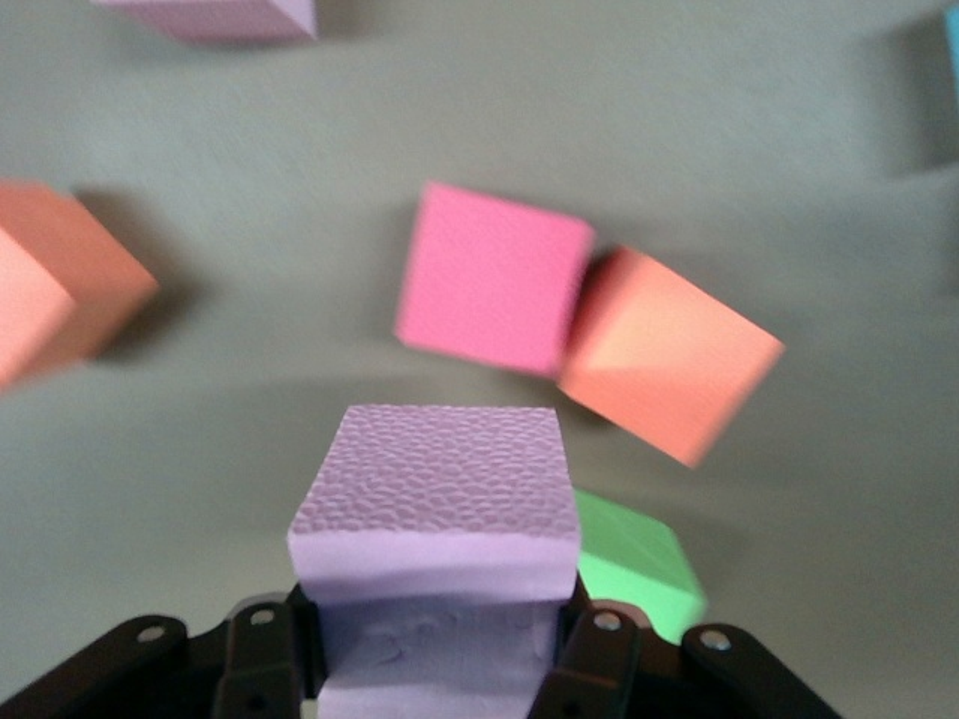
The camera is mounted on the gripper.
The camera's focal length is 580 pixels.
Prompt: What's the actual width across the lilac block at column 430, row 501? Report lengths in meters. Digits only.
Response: 0.058

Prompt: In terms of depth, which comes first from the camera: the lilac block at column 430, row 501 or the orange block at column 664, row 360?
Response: lilac block

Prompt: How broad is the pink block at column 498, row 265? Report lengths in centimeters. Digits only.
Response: 6.3

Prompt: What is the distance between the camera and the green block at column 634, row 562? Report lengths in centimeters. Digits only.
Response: 25.1

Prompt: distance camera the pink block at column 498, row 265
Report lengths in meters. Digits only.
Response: 0.211

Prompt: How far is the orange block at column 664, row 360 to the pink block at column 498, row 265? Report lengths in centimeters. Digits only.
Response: 7.1

